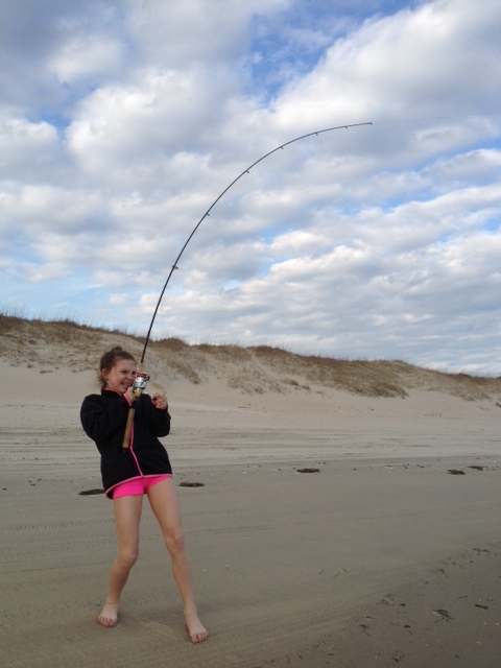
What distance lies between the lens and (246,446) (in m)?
11.5

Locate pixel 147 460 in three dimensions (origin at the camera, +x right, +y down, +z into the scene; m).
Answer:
(-0.59, 0.73, 3.52)

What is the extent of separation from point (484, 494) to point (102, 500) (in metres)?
4.85

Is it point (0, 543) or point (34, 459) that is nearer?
point (0, 543)

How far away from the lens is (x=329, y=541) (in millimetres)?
5277

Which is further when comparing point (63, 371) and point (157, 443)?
point (63, 371)

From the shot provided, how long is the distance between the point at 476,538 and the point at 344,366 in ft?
95.9

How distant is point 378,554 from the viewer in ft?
16.4

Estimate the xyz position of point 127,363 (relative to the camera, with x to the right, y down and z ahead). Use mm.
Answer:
(-747, 181, 3727)

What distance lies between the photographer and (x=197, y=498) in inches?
258

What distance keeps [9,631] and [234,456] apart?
686 centimetres

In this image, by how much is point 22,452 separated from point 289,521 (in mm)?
4906

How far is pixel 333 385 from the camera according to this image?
2969 cm

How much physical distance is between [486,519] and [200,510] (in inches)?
121

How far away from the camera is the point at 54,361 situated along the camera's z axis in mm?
21281

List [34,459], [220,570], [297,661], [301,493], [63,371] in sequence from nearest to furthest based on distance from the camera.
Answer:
1. [297,661]
2. [220,570]
3. [301,493]
4. [34,459]
5. [63,371]

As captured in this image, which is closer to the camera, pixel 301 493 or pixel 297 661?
pixel 297 661

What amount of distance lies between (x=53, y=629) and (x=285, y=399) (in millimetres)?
21480

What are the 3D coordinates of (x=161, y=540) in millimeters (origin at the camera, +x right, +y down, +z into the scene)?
(-725, 1674, 4969)

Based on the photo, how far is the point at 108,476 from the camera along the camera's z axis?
3469 mm

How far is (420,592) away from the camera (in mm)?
4242

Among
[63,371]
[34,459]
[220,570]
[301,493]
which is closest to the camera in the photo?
[220,570]

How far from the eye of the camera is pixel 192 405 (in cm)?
1938
